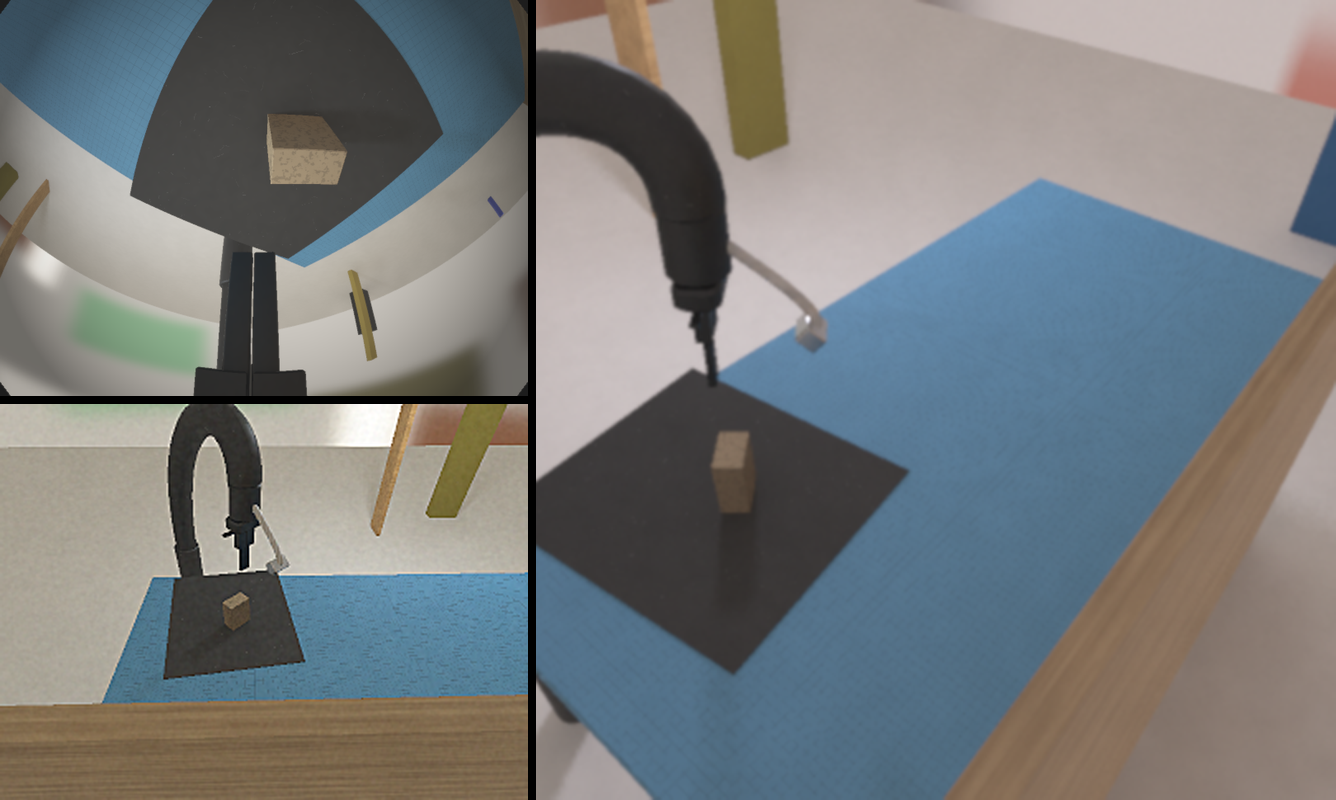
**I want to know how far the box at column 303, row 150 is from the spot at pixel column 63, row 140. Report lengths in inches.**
64.9

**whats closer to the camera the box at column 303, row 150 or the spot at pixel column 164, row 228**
box at column 303, row 150

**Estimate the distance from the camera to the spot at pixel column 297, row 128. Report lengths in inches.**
7.1

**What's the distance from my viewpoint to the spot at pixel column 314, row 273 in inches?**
85.6

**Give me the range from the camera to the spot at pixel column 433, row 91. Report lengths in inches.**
6.9

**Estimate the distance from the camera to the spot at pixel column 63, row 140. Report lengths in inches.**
33.9

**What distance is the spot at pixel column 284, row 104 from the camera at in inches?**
8.0

